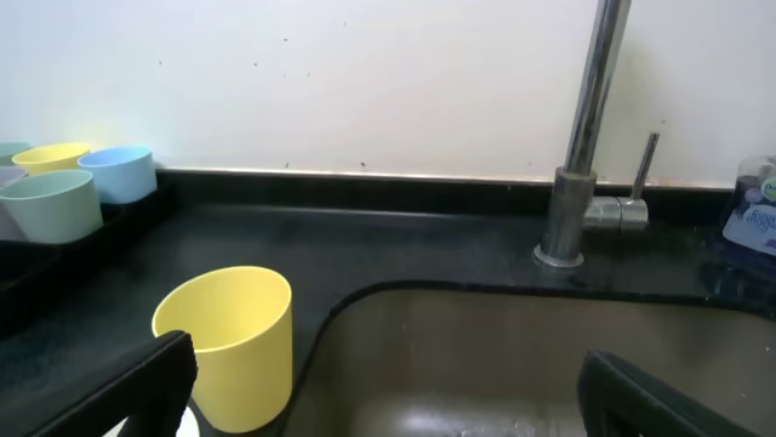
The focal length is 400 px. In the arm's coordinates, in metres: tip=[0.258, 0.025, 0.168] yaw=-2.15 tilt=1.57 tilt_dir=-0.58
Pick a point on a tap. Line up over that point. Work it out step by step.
Tap: at (580, 158)
Going straight down, the gripper lands: below the picture
Offset right in the picture ≈ 0.170 m
Offset up in the picture ≈ 0.281 m
Picture right, in the arm's axes = (cos(yaw), sin(yaw)) = (cos(-2.15), sin(-2.15)) = (-0.547, -0.837)
Picture up, in the arm's axes = (-sin(yaw), cos(yaw)) = (0.837, -0.547)
Move = offset right × picture right + offset up × picture up = 0.170 × (-0.547, -0.837) + 0.281 × (0.837, -0.547) = (0.142, -0.296) m
Goal = tip + move = (0.258, 0.025) + (0.142, -0.296) = (0.400, -0.271) m
Distance to move = √(0.142² + (-0.296)²) = 0.328 m
Already lined up (within 0.02 m)? 0.328 ≥ 0.02, so no
